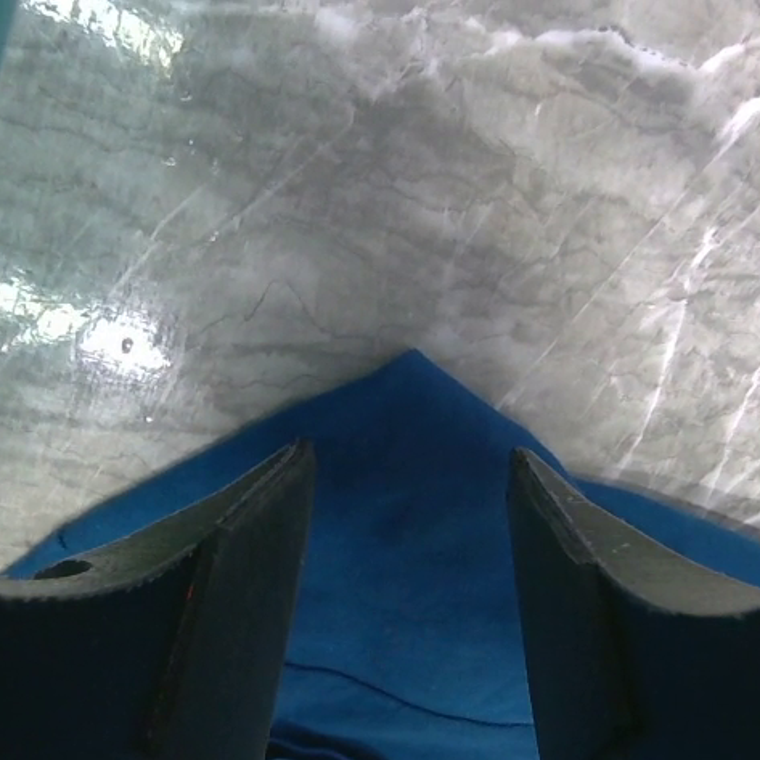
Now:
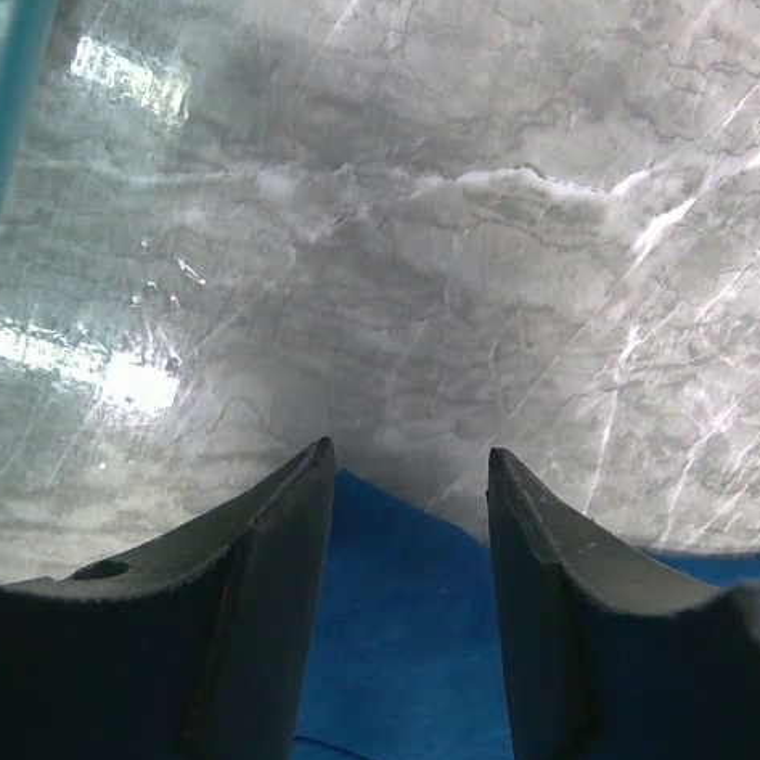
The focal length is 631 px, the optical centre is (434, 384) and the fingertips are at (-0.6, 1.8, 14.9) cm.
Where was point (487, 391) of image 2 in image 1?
[550, 290]
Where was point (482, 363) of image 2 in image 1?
[548, 258]
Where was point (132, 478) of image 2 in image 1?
[159, 367]
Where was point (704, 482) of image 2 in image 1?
out of view
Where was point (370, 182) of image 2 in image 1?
[442, 32]
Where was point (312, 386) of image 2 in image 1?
[363, 271]
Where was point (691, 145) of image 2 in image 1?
out of view
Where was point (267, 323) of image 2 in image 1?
[318, 194]
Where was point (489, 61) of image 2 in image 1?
out of view
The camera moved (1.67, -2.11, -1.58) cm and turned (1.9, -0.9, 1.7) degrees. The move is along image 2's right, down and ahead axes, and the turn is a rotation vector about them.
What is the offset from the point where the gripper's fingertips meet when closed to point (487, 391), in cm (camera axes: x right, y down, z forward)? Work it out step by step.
Match in image 1: (550, 290)
Lens distortion: small
Corrected for the turn = (550, 290) rotated by (-1.9, 0.9, -1.7) degrees = (557, 308)
Shift in y = 308 - 391 = -83 px
Pixels from centre = 308 - 384 = -76 px
Depth = (focal length * move down - pixels from centre * move ahead) / shift = (631 * (-2.11) - (-76) * (-1.58)) / (-83) = (-1331.41 - 120.08) / (-83) = -1451.49 / (-83) = 17.5 cm
Right of the camera = (x - centre x) * depth / focal length = (487 - 434) * 17.5 / 631 = 1.5 cm
Down from the camera = (y - centre y) * depth / focal length = (391 - 384) * 17.5 / 631 = 0.2 cm
Offset = (right, down, depth) - fingertips = (1.5, 0.2, 17.5) - (-0.6, 1.8, 14.9) = (2.1, -1.6, 2.6) cm
Is that point where the fingertips would close? no
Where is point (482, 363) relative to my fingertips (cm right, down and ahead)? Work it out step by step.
Match in image 1: (548, 258)
Lens distortion: small
Corrected for the turn = (548, 258) rotated by (-1.9, 0.9, -1.7) degrees = (554, 276)
Shift in y = 276 - 363 = -87 px
Pixels from centre = 276 - 384 = -108 px
Depth = (focal length * move down - pixels from centre * move ahead) / shift = (631 * (-2.11) - (-108) * (-1.58)) / (-87) = (-1331.41 - 170.64) / (-87) = -1502.05 / (-87) = 17.3 cm
Right of the camera = (x - centre x) * depth / focal length = (482 - 434) * 17.3 / 631 = 1.3 cm
Down from the camera = (y - centre y) * depth / focal length = (363 - 384) * 17.3 / 631 = -0.6 cm
Offset = (right, down, depth) - fingertips = (1.3, -0.6, 17.3) - (-0.6, 1.8, 14.9) = (1.9, -2.4, 2.4) cm
Is that point where the fingertips would close? no
